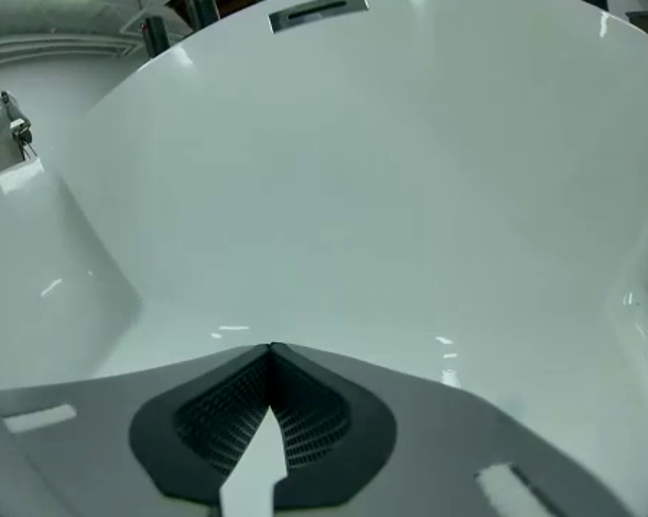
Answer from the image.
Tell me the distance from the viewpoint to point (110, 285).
It's 0.357 m away.
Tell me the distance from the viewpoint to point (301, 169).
It's 0.235 m away.
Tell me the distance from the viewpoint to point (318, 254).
It's 0.284 m away.
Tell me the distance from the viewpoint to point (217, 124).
It's 0.215 m away.
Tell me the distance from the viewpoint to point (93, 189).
It's 0.276 m away.
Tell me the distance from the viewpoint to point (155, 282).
It's 0.357 m away.
